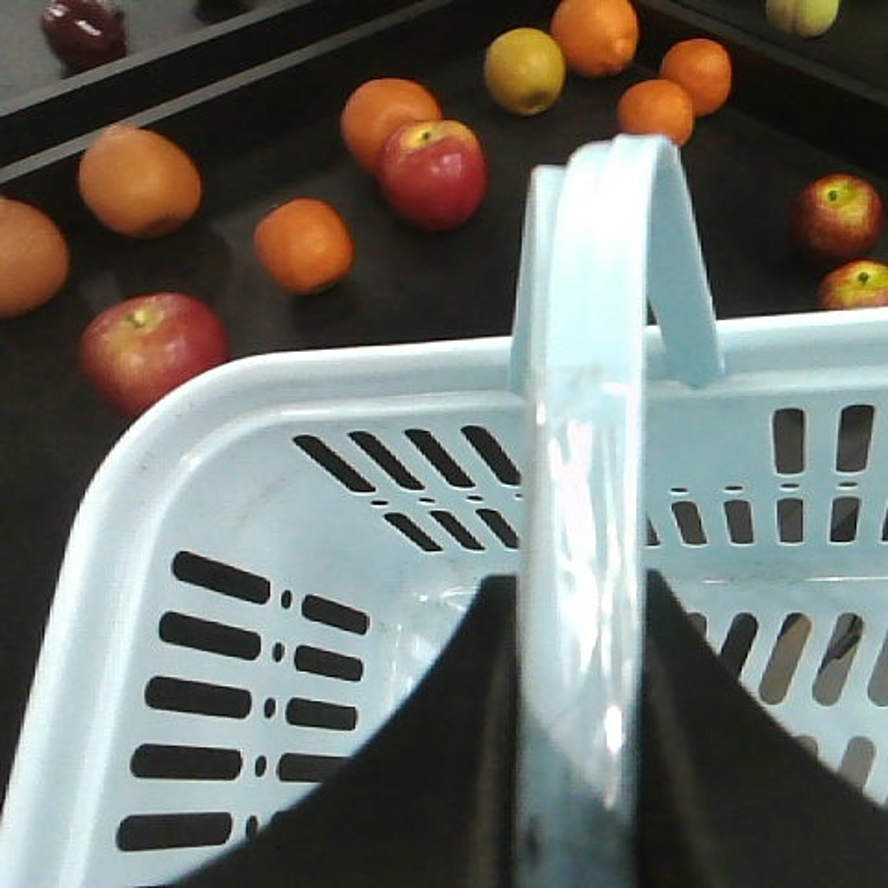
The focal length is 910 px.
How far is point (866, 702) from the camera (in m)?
0.304
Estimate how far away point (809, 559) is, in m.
0.317
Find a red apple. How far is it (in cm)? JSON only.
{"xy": [150, 343], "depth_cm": 62.5}
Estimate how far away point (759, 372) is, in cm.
22.1
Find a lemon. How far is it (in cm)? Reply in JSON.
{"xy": [524, 60], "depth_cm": 89.7}
